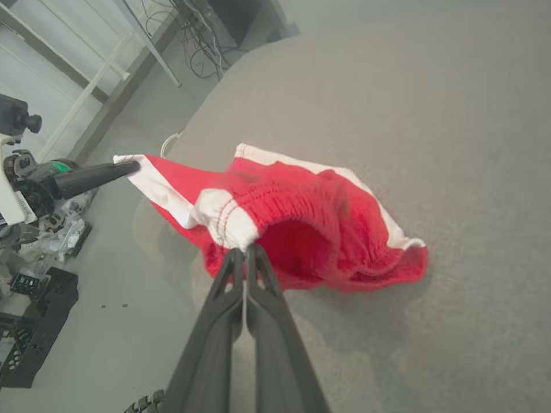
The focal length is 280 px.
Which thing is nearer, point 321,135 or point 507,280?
point 507,280

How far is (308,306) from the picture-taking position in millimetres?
261

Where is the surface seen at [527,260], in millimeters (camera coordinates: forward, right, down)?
(199, 164, 35)

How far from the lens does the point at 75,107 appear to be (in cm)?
147.4

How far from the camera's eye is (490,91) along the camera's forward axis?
265 millimetres

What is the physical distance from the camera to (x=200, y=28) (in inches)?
45.20

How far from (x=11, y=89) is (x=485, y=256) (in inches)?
77.18

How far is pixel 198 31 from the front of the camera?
3.788ft

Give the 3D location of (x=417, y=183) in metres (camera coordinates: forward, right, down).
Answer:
(0.255, 0.120, -0.019)

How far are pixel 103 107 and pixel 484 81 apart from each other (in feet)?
5.871

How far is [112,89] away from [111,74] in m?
0.083

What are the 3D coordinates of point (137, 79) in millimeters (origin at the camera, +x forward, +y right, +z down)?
(1539, -797, -733)

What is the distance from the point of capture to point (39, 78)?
4.394 feet

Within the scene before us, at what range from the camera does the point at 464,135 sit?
255 mm

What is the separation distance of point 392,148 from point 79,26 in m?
1.811

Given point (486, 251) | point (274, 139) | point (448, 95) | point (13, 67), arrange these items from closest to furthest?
point (486, 251)
point (448, 95)
point (274, 139)
point (13, 67)

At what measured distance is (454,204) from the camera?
23.5cm

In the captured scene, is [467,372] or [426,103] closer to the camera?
[467,372]

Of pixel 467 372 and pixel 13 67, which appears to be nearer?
pixel 467 372

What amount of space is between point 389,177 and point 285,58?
317 millimetres

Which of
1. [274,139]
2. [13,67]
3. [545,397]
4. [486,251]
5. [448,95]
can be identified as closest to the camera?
[545,397]

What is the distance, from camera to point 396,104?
307 mm

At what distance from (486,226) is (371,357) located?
0.127 metres
